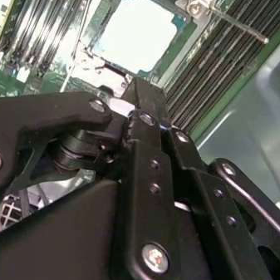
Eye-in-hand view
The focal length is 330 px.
The real-world width of the cpu located at (137, 32) is close to 4.4 centimeters.
In camera coordinates, the cpu located at (137, 32) has a depth of 22.5 centimeters.
